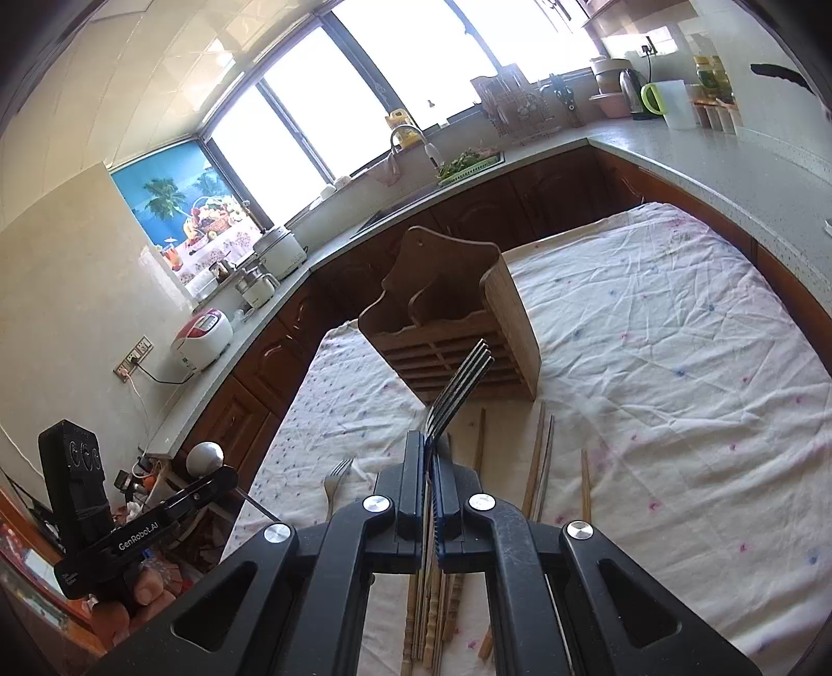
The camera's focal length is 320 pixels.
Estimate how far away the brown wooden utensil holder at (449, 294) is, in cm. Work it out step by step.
Real span ≈ 16.9 cm
Edge pixels: (359, 317), (525, 311)
Span in pixels = √((525 - 359)² + (317 - 311)²) = 166 px
Depth = focal length × real span / span in pixels = 320 × 16.9 / 166 = 32.6 cm
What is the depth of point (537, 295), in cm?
42.8
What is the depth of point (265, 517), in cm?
38.2
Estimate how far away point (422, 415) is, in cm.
37.9
